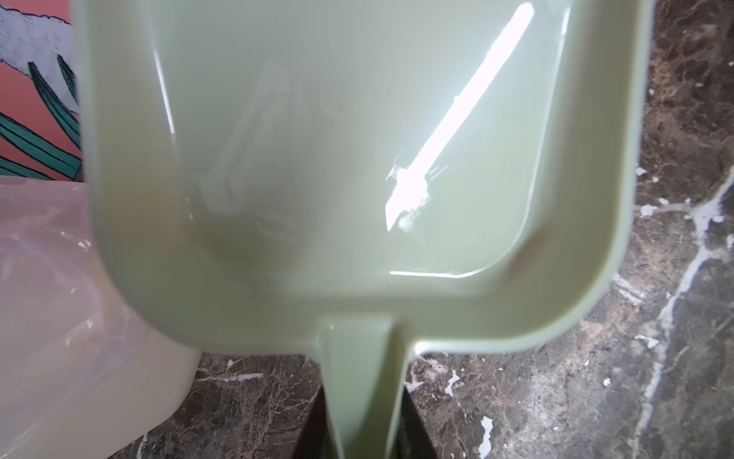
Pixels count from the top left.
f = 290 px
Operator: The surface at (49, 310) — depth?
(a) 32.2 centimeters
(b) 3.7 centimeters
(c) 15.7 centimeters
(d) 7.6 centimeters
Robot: c
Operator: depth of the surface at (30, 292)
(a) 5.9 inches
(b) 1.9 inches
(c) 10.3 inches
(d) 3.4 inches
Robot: a
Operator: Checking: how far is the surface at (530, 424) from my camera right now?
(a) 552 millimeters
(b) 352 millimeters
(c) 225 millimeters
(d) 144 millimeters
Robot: c
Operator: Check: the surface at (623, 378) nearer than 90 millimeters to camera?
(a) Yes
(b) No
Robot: b
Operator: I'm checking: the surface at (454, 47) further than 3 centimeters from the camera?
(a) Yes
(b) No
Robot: a
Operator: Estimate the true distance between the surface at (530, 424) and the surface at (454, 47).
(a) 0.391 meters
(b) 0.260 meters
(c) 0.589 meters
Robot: b
